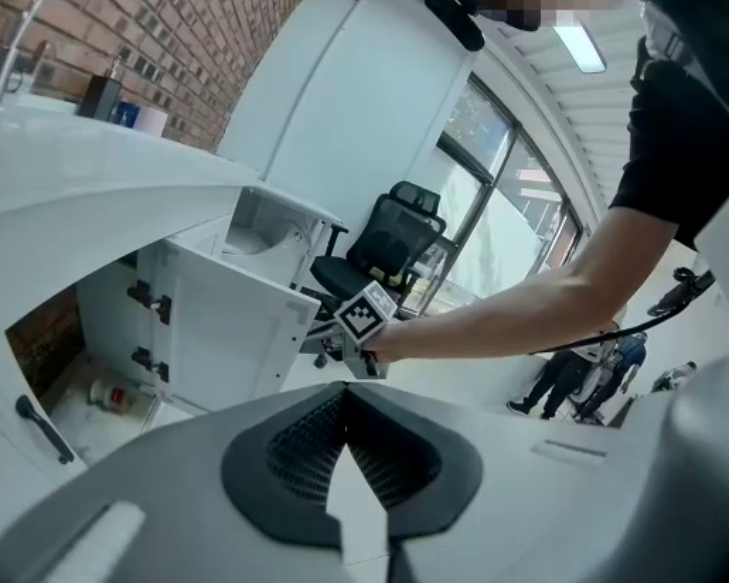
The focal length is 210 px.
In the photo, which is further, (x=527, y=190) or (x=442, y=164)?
(x=527, y=190)

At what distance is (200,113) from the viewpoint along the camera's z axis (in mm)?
682

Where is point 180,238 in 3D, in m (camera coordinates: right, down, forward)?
(-0.323, -0.091, 0.293)

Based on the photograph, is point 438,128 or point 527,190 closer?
point 438,128

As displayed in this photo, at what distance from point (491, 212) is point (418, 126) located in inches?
58.10

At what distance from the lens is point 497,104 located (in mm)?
1667

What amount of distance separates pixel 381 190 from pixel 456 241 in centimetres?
121.7

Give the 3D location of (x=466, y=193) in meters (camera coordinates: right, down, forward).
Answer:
(1.112, -1.043, 2.080)

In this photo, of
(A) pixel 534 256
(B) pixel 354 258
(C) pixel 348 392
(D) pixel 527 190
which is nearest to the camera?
(C) pixel 348 392

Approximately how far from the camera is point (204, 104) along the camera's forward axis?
0.664 metres

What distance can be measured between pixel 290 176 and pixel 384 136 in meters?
0.724

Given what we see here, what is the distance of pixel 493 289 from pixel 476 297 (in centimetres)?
32.1

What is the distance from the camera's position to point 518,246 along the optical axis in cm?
265.9

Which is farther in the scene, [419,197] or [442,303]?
[442,303]

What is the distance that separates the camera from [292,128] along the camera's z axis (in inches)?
44.94

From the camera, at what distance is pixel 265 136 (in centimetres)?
112.3

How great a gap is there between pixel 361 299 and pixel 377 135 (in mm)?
1479

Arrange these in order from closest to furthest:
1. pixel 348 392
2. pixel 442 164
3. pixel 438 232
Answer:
1. pixel 348 392
2. pixel 438 232
3. pixel 442 164

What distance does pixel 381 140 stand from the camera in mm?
1327

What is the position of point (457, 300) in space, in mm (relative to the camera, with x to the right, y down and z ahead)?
(1228, 127, 2727)

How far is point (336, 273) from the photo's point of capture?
1196 mm

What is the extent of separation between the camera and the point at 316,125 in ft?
3.847

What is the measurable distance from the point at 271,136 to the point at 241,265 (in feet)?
3.043
